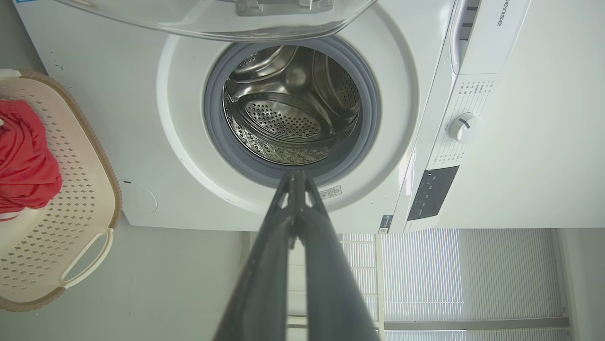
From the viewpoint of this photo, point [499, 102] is 0.429 metres away.
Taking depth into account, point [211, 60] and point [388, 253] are 1.608 metres apart.
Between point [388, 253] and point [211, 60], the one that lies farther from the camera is point [388, 253].
